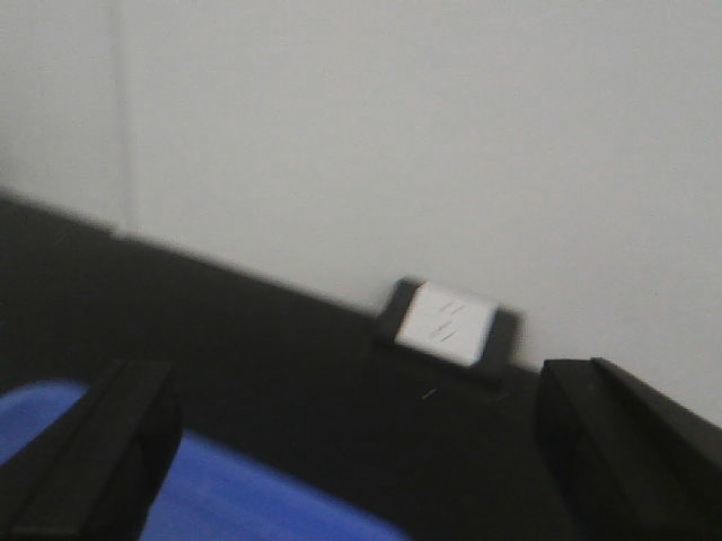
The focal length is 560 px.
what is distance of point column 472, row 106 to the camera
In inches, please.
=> 23.8 in.
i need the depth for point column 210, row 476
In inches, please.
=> 15.3 in.
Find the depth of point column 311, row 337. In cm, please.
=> 63.4 cm.
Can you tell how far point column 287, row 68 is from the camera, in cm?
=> 67.2 cm.
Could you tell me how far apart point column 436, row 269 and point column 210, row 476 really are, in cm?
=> 36.6 cm.
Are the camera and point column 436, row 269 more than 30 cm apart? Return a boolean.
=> True
